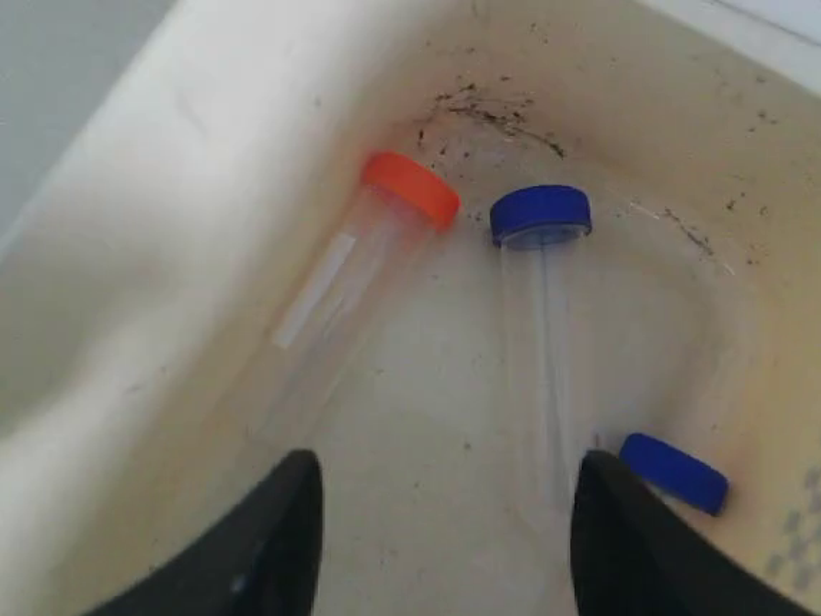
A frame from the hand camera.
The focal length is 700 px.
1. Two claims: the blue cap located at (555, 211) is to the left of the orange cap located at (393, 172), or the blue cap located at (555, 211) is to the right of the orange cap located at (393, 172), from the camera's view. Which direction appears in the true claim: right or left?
right
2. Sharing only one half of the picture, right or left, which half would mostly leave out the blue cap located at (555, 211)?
left
